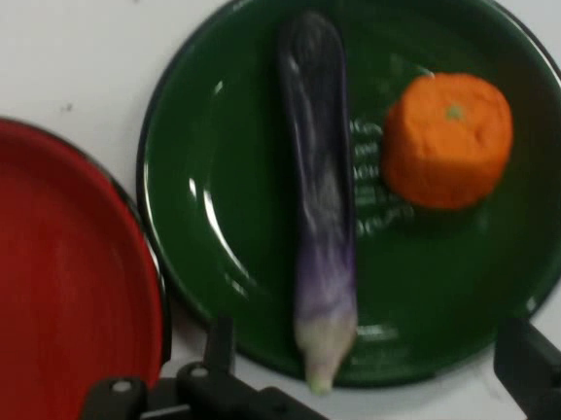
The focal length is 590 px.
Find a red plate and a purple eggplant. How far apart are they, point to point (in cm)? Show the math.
Red plate: at (41, 302), depth ≈ 32.1 cm
Purple eggplant: at (321, 205), depth ≈ 28.6 cm
Difference in the image plane ≈ 15.7 cm
Depth difference = 32.1 - 28.6 = 3.5 cm
Straight-line distance = sqrt(difference in the image plane^2 + depth difference^2) = sqrt(15.7^2 + 3.5^2) = 16.1 cm
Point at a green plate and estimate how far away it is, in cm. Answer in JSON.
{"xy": [217, 235], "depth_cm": 31.6}
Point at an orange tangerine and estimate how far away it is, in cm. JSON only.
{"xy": [448, 138], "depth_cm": 26.9}
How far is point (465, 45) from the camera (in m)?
0.319
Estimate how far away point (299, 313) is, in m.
0.281
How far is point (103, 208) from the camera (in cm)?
30.3
